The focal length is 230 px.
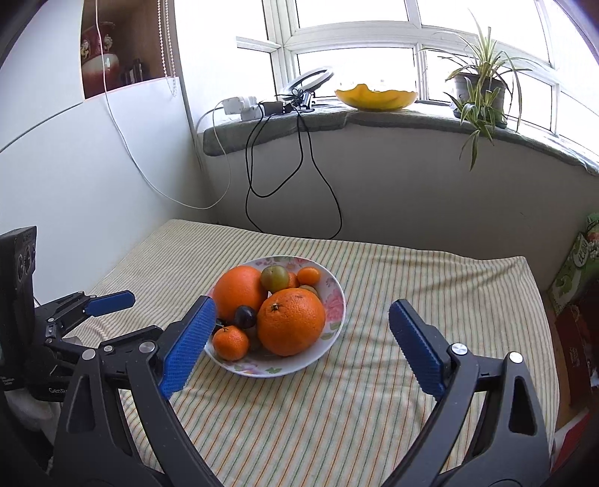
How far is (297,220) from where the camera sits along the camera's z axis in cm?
62.1

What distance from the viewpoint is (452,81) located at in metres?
0.293

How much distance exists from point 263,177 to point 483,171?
531 mm

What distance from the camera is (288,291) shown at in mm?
227

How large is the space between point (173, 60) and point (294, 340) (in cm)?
75.3

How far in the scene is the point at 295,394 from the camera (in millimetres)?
189

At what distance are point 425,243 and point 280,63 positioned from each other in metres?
1.138

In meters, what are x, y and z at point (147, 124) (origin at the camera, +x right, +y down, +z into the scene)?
(-0.397, -0.291, 0.445)

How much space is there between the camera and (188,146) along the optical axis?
23.37 inches

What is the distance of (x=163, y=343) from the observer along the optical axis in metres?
0.071

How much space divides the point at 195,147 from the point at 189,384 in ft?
2.097

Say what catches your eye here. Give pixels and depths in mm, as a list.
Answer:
- small mandarin (230, 342): 195 mm
- greenish fruit (273, 277): 247 mm
- white flowered plate (335, 300): 254 mm

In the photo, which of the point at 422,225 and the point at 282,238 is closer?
the point at 282,238

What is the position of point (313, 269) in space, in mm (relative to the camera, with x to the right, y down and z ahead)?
(16, 39, 280)

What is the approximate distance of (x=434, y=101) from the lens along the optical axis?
858 millimetres

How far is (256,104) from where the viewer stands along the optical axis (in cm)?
54.1

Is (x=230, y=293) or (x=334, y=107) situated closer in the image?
(x=230, y=293)

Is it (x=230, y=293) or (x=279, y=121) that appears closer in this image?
(x=230, y=293)
